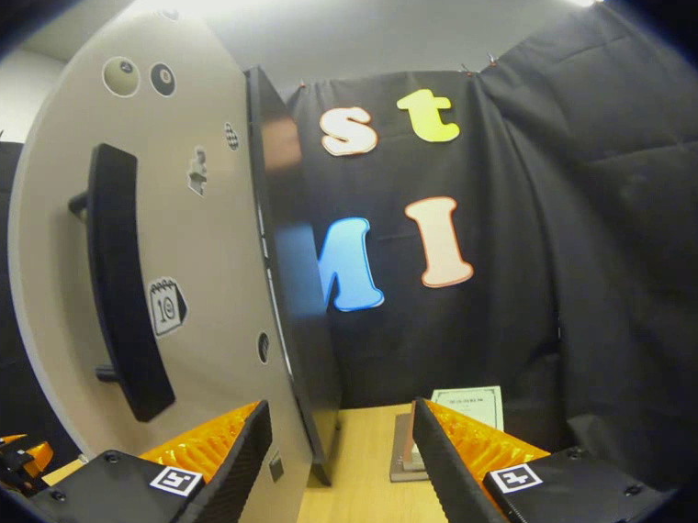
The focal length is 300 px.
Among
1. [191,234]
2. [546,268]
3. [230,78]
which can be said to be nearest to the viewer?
[191,234]

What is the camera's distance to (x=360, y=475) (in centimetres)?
46.3

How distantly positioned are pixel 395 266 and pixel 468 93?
871 mm

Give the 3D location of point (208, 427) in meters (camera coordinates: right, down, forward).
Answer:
(-0.062, 0.082, 0.099)

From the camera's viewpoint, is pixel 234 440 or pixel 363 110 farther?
pixel 363 110

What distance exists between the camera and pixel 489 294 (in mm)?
788

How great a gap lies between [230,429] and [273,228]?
0.35m

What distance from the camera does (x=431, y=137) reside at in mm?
904

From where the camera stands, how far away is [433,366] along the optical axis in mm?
781

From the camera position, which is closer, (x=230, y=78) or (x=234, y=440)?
(x=234, y=440)

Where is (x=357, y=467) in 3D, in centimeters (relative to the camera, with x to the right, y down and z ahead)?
(2.4, 51.1, 49.4)

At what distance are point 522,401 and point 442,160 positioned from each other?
922 mm

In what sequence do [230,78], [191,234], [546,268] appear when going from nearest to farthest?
[191,234] → [230,78] → [546,268]

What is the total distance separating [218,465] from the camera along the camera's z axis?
0.233 ft

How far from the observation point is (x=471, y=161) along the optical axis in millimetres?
865

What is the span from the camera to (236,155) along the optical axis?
36.2cm

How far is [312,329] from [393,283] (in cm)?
34.4

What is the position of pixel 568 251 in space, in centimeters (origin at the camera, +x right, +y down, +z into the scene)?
(60.7, -4.4, 64.9)

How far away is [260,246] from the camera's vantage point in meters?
0.40

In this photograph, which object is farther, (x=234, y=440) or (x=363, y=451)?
(x=363, y=451)

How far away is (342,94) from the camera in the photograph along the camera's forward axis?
1017 mm

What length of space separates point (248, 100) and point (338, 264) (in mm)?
533

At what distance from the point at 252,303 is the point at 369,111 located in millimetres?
957
